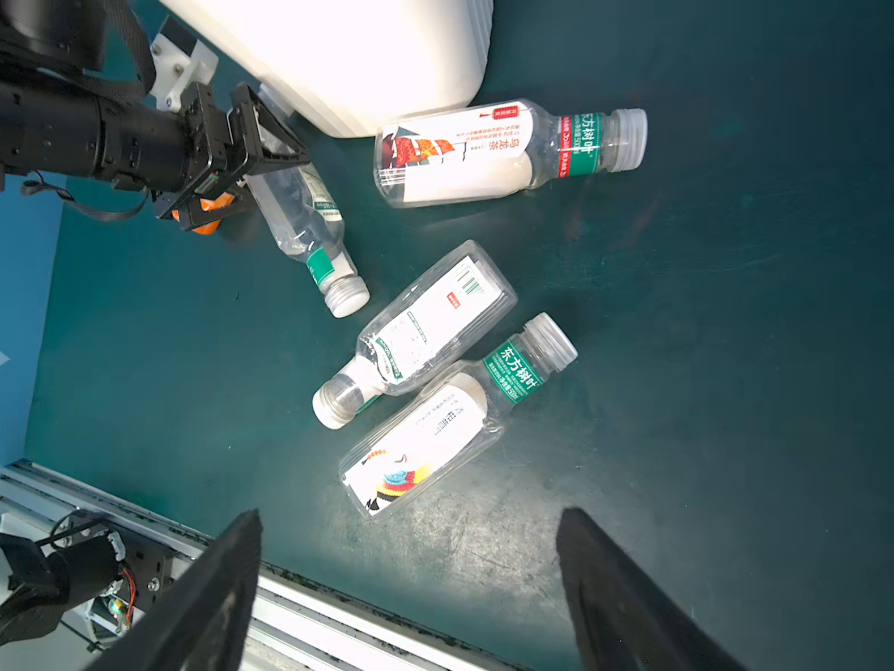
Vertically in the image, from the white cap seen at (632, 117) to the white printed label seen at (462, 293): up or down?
down

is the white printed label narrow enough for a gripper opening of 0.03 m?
No.

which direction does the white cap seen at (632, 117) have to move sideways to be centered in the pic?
left

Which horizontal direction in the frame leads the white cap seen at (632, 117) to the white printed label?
left

